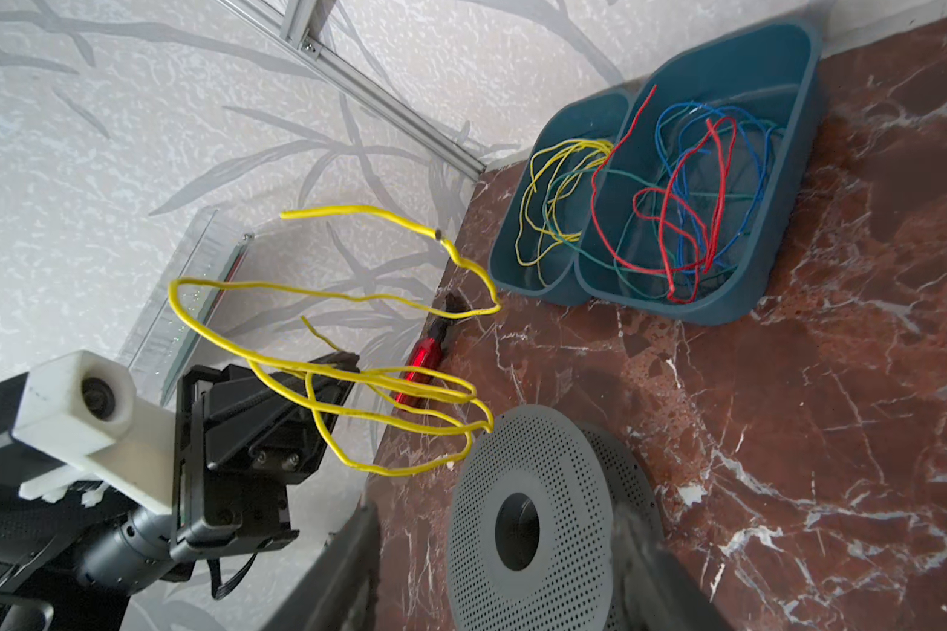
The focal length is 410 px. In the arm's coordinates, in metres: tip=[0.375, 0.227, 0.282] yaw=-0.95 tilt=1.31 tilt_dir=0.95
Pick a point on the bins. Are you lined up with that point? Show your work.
Bins: at (800, 160)
Spot straight below the gripper: (851, 591)
Gap right in the picture ≈ 0.097 m (as if seen from straight overhead; perspective puts the point's pixel left of the landing spot)
Gap up in the picture ≈ 0.248 m
Picture right, in the arm's axes = (cos(yaw), sin(yaw)) = (cos(-0.95), sin(-0.95)) = (0.582, -0.813)
Picture up, in the arm's axes = (-sin(yaw), cos(yaw)) = (0.813, 0.582)
Move = gap right × picture right + gap up × picture up = 0.097 × (0.582, -0.813) + 0.248 × (0.813, 0.582) = (0.258, 0.065) m
Target = tip + move = (0.375, 0.227) + (0.258, 0.065) = (0.633, 0.292) m
Distance to move = √(0.258² + 0.065²) = 0.266 m
Lined up (within 0.02 m)? 0.266 ≥ 0.02, so no
